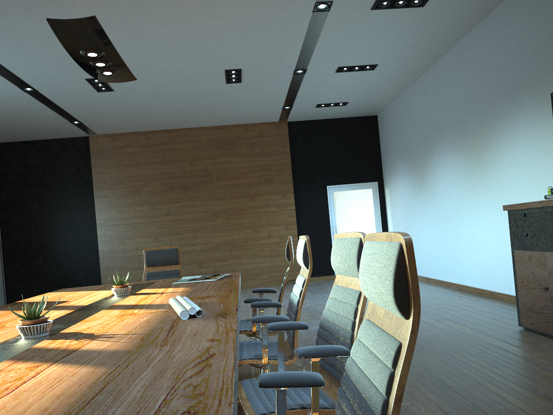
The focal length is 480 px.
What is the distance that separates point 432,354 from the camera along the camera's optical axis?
4.10m

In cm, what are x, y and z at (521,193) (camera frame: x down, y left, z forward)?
(-44, -295, 576)

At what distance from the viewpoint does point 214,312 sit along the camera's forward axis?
7.54ft

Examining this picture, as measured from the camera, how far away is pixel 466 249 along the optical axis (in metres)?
7.32

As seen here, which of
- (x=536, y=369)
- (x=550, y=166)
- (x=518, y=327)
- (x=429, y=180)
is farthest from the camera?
(x=429, y=180)

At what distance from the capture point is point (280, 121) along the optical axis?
10896 mm

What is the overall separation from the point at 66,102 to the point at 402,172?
648cm

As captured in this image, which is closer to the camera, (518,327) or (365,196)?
(518,327)

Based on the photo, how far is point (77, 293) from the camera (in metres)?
4.06

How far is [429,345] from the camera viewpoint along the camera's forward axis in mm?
4413

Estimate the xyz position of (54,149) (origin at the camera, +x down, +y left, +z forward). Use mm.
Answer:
(-1768, 4934, 10621)

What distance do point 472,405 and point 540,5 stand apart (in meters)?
4.43

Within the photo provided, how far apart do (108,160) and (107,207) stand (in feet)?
3.38

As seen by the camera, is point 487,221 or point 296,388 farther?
point 487,221

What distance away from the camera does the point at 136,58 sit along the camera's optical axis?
6541 mm

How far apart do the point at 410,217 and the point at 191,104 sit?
15.7 ft

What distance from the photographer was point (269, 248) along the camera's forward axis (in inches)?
426

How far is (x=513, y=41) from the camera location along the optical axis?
5.65 meters

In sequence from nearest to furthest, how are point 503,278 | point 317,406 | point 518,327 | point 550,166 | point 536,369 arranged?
1. point 317,406
2. point 536,369
3. point 518,327
4. point 550,166
5. point 503,278

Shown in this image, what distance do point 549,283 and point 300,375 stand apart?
3529mm

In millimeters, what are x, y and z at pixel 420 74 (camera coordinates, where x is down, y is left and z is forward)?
(-2715, -2526, 8397)

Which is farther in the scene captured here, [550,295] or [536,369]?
[550,295]

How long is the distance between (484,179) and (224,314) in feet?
18.0
